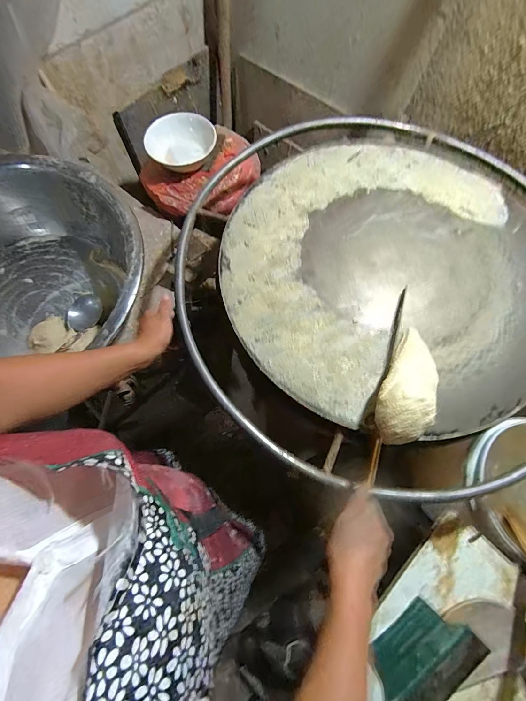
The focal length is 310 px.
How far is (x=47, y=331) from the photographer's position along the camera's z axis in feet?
2.512

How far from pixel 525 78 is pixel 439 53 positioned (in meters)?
0.189

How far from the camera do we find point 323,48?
0.915m

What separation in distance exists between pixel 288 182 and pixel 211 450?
1.048 metres

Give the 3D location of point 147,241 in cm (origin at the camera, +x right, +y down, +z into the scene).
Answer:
(-31.8, -29.9, 85.6)

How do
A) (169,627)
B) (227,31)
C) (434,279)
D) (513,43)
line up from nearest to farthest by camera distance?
(169,627)
(434,279)
(513,43)
(227,31)

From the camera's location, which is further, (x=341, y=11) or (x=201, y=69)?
(x=201, y=69)

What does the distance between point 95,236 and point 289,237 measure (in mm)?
548

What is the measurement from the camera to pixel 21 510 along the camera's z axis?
0.194 metres

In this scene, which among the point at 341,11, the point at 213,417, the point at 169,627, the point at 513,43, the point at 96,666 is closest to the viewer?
the point at 96,666

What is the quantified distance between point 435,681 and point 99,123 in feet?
4.917

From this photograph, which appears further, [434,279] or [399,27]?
[399,27]

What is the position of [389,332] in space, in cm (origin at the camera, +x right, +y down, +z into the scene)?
(21.7, -3.1, 53.6)

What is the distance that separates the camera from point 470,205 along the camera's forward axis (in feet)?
2.103

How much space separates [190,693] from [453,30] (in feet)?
3.653

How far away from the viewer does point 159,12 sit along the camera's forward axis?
0.869 meters

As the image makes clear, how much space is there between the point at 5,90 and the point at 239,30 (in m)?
0.722

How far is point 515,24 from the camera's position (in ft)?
2.063

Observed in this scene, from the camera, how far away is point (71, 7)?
77.9cm

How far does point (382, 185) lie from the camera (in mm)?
657

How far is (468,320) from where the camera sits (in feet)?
1.814

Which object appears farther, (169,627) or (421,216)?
(421,216)

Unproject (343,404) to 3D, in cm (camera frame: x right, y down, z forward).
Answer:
(13.0, 8.8, 50.5)
